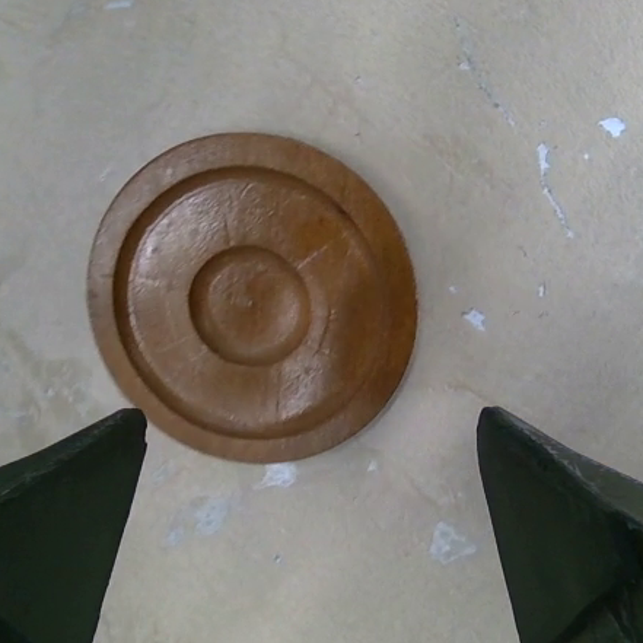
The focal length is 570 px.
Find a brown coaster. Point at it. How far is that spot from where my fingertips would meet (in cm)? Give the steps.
Where the fingertips would meet: at (309, 422), depth ≈ 14.8 cm
Brown coaster: at (254, 306), depth ≈ 19.0 cm
Forward = object depth − fingertip depth = 19.0 − 14.8 = 4.2 cm
Right of the fingertips ≈ -2.1 cm
Down from the fingertips ≈ -3.2 cm
Total distance = √(forward² + right² + down²) = √(4.2² + (-2.1)² + (-3.2)²) = 5.7 cm
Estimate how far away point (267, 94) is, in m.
0.178
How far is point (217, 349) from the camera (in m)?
0.195
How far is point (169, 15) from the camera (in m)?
0.175
